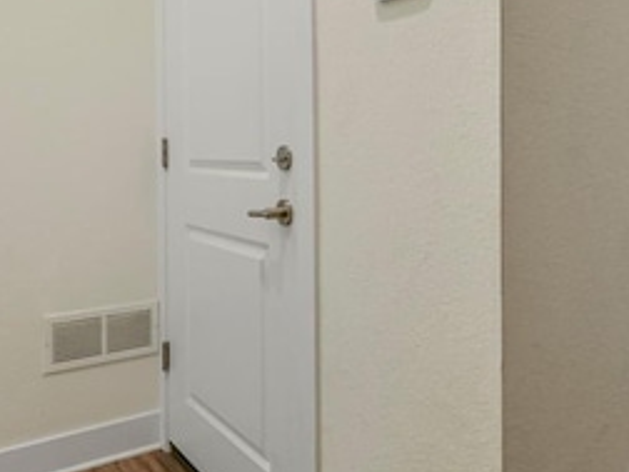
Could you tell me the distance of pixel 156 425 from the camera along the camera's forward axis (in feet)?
7.93

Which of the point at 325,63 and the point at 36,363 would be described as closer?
the point at 325,63

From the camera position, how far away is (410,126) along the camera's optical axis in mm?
1158

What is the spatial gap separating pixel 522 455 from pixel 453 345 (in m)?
0.19

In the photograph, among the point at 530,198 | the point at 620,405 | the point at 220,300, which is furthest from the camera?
the point at 220,300

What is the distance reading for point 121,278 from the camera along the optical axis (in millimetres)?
2305

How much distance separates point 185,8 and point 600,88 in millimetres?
1414

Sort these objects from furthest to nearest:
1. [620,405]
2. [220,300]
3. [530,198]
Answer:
[220,300]
[620,405]
[530,198]

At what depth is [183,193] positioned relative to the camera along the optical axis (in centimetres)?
214

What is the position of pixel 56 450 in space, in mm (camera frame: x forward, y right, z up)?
(2245, -845, -680)

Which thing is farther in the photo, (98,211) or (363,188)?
(98,211)

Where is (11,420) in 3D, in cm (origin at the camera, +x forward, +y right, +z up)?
(218, -97, -57)

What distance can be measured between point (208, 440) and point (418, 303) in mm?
1150

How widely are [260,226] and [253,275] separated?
156 millimetres

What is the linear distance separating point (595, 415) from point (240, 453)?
105 centimetres

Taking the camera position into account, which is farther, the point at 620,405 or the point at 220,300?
the point at 220,300

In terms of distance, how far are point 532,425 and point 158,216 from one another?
1.60 meters

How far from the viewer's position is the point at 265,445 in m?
1.78

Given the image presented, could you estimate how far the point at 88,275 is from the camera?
2.25m

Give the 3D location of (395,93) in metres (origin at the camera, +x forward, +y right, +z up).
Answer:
(1.18, 0.16, 0.28)

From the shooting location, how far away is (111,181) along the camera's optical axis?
7.36ft

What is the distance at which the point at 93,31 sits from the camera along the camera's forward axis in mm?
2142

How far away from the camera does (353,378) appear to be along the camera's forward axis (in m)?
1.40
